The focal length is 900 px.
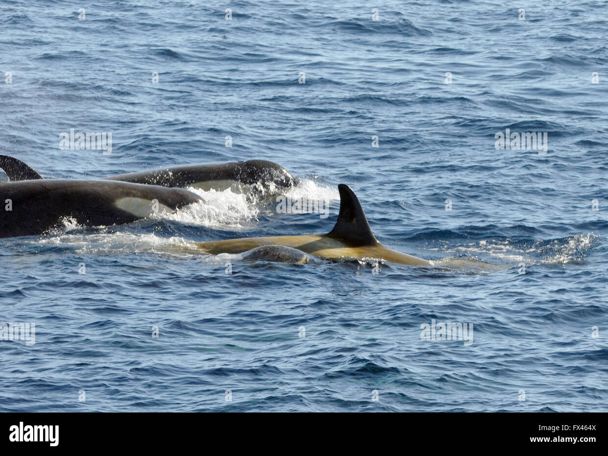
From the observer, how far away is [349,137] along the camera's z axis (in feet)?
105

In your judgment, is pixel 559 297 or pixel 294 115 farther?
pixel 294 115

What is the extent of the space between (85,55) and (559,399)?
1417 inches

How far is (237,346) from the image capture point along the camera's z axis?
45.6 feet

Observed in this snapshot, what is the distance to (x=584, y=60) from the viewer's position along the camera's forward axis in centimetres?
4283

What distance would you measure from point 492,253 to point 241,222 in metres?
6.09

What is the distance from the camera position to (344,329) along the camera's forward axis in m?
14.8

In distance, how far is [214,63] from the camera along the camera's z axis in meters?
43.3

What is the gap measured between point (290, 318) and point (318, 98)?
2284 cm

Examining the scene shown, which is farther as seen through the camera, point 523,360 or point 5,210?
point 5,210

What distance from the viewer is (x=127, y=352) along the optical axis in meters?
13.5

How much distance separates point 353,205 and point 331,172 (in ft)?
31.7

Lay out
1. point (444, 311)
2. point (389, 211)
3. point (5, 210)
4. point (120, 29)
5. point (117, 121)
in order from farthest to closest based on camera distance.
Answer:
point (120, 29), point (117, 121), point (389, 211), point (5, 210), point (444, 311)

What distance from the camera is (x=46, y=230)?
19022 millimetres

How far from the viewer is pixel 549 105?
35.6 metres

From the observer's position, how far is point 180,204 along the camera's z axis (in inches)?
840

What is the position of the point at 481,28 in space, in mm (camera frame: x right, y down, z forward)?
(9975, -11226, 50829)

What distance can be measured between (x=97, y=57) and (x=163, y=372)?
109ft

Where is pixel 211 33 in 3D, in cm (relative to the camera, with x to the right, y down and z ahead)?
(-504, -1059, 4915)

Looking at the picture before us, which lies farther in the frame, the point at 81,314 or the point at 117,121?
the point at 117,121

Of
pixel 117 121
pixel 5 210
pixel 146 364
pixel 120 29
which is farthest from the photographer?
pixel 120 29

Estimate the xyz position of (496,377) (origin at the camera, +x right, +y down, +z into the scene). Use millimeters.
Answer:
(2764, 2144, 12942)

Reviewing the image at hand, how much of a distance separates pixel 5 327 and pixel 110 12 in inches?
1689
